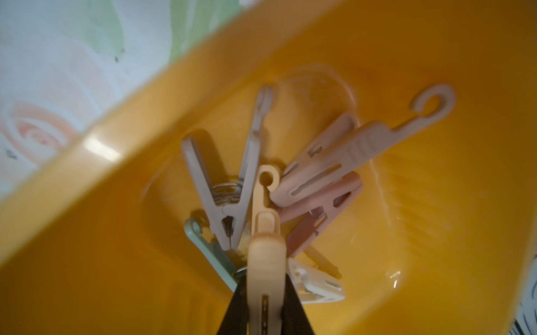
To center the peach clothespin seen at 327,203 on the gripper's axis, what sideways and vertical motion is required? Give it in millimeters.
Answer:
36 mm right / 26 mm up.
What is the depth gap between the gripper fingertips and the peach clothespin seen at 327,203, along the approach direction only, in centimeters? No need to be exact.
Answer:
~3 cm.
